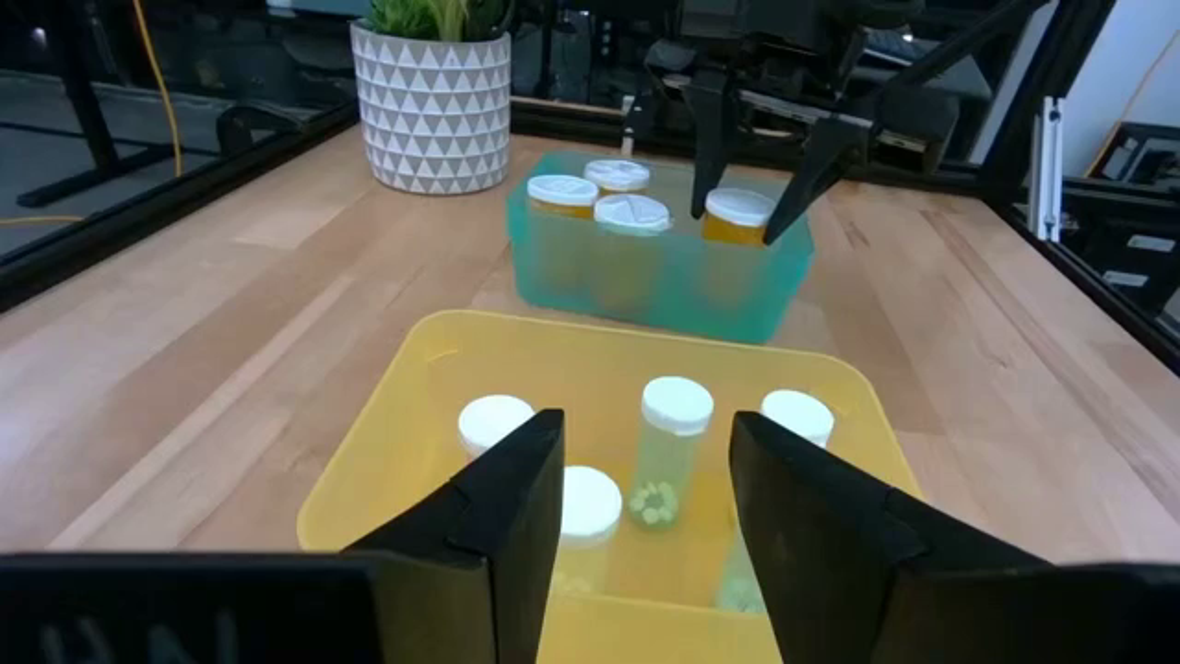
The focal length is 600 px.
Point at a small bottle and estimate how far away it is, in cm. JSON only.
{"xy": [677, 403], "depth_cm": 22.6}
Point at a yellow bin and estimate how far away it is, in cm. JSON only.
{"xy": [576, 367], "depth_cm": 26.5}
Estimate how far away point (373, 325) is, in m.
0.36
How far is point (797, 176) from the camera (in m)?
0.35
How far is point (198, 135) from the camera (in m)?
3.10
